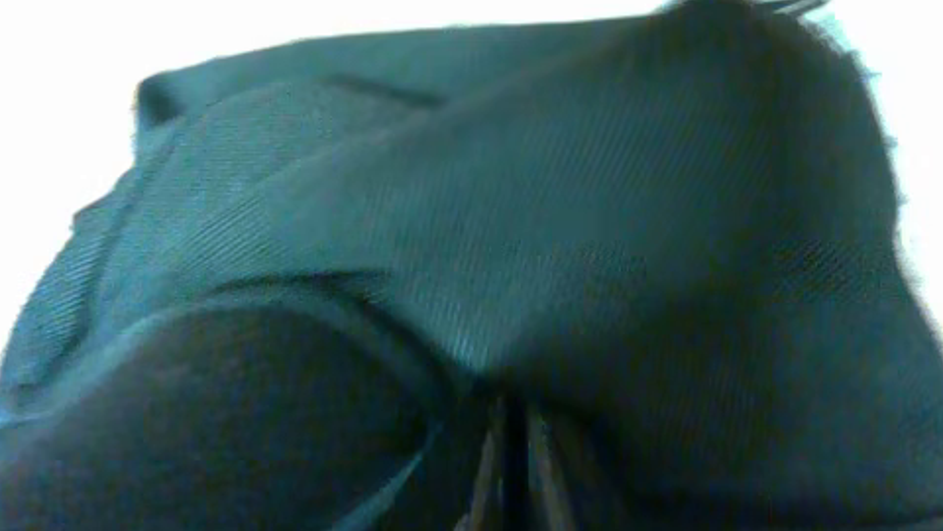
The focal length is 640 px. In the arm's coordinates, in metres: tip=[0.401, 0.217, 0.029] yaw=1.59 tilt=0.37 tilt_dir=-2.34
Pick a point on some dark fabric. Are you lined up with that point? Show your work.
Dark fabric: pixel (688, 166)
Going straight down, the gripper lands at: (562, 324)
Gap right in the image ≈ 0.024 m
Gap up in the image ≈ 0.037 m
Image right, in the arm's axes = (cos(yaw), sin(yaw)) = (cos(1.59), sin(1.59)) = (-0.019, 1.000)
Image up, in the arm's axes = (-sin(yaw), cos(yaw)) = (-1.000, -0.019)
Move = gap right * image right + gap up * image up = 0.024 * (-0.019, 1.000) + 0.037 * (-1.000, -0.019) = (-0.037, 0.023) m
Goal = tip + move = (0.401, 0.217) + (-0.037, 0.023) = (0.364, 0.240) m
Distance to move = sqrt((-0.037)^2 + 0.023^2) = 0.044 m
Lined up (within 0.02 m)? 0.044 >= 0.02, so no
